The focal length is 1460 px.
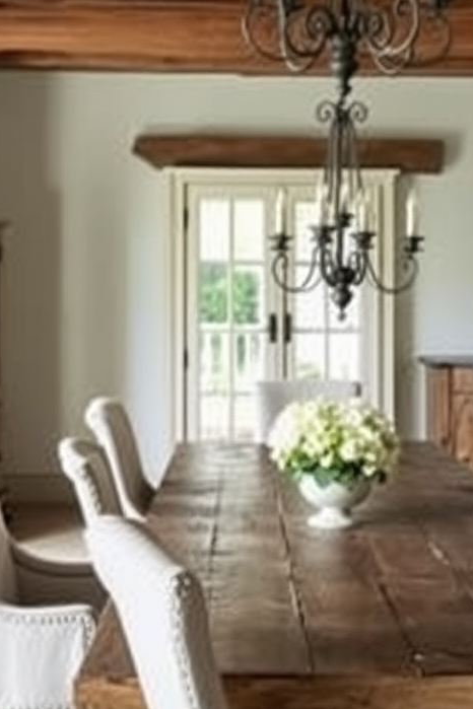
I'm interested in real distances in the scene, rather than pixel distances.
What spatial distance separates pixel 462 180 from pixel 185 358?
1920 mm

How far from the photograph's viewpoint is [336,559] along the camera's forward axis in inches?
133

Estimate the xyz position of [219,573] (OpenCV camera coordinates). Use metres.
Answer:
(-0.04, 0.48, 3.25)

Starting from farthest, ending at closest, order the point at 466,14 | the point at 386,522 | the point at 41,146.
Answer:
the point at 41,146 > the point at 466,14 > the point at 386,522

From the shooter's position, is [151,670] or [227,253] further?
[227,253]

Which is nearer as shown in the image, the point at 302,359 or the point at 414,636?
the point at 414,636

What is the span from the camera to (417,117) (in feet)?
27.6

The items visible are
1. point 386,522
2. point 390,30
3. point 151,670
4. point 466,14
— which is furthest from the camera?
point 466,14

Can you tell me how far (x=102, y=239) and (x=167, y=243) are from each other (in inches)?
15.1

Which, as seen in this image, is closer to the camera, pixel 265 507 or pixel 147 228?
pixel 265 507

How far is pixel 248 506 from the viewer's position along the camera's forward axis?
13.6 ft

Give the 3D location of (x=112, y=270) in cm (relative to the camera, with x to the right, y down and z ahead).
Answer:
(-72, -49, 850)

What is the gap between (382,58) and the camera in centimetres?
419

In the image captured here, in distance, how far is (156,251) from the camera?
8.49 metres

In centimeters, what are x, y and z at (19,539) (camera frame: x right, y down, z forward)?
(-108, 92, 747)

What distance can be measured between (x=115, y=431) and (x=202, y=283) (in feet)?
11.7

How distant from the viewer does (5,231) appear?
836cm

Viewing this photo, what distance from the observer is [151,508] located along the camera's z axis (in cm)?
417

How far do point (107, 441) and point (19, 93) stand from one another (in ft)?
13.3

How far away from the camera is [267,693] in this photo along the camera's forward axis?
2.47 metres

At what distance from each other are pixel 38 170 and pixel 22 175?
92 mm

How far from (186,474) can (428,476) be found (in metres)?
0.78

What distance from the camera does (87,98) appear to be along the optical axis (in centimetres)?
841
